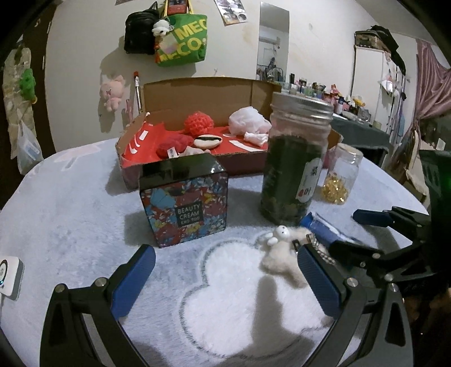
Prompt: From the viewpoint of someone facing the lens, which side is the red knitted ball @ (198, 124) on when compared to the silver lid @ (315, 108), left or right?
[A] left
[B] right
Response: B

Prompt: Would pulling the red knitted ball @ (198, 124) toward the silver lid @ (315, 108) mean dragging it to the left in the image?
[A] yes
[B] no
Response: B

